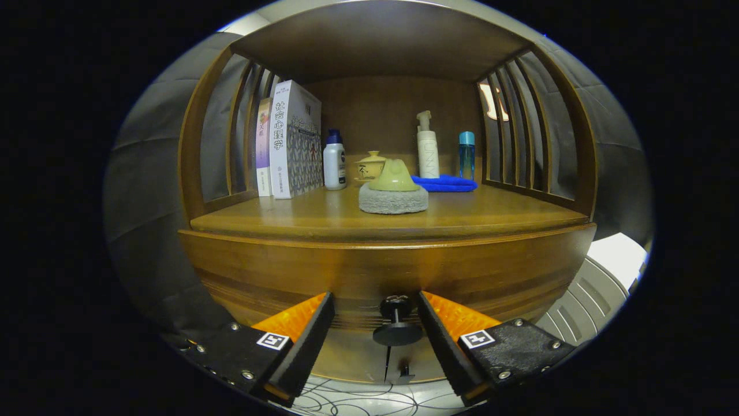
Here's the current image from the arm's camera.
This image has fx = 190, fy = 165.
hey which is further back, the yellow-green handle @ [394, 178] or the small lidded cup @ [370, 165] Answer: That would be the small lidded cup.
What's the camera's distance to the drawer @ [260, 271]? Answer: Approximately 14.3 cm.
closer to camera: the pump bottle @ [427, 147] or the folded blue cloth @ [444, 184]? Answer: It's the folded blue cloth.
What's the distance from my viewpoint to point [482, 136]? Answer: Roughly 40.1 cm from the viewpoint.
